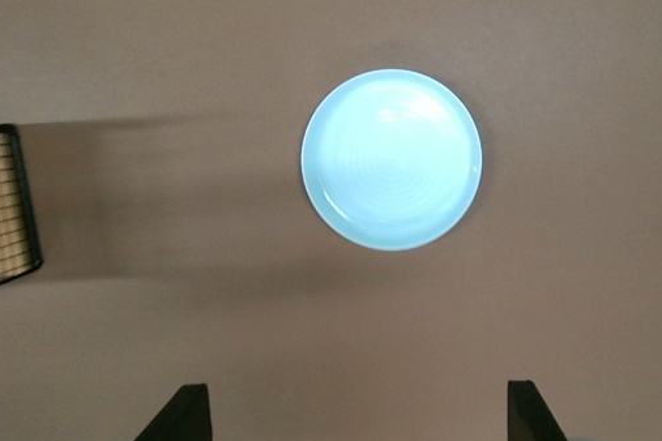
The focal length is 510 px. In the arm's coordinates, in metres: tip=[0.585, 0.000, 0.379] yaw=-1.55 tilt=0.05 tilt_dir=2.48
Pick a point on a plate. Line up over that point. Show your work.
Plate: pixel (391, 146)
Spot straight below the gripper: (388, 211)
Error right in the image ≈ 0.003 m
Error up in the image ≈ 0.067 m
Image right, in the arm's axes = (cos(yaw), sin(yaw)) = (cos(-1.55), sin(-1.55)) = (0.021, -1.000)
Image up, in the arm's axes = (-sin(yaw), cos(yaw)) = (1.000, 0.021)
Move = error right * image right + error up * image up = 0.003 * (0.021, -1.000) + 0.067 * (1.000, 0.021) = (0.067, -0.002) m
Goal = tip + move = (0.585, 0.000) + (0.067, -0.002) = (0.652, -0.002) m
Distance to move = sqrt(0.067^2 + (-0.002)^2) = 0.067 m
Lined up to begin with (within 0.02 m)? 0.067 >= 0.02, so no
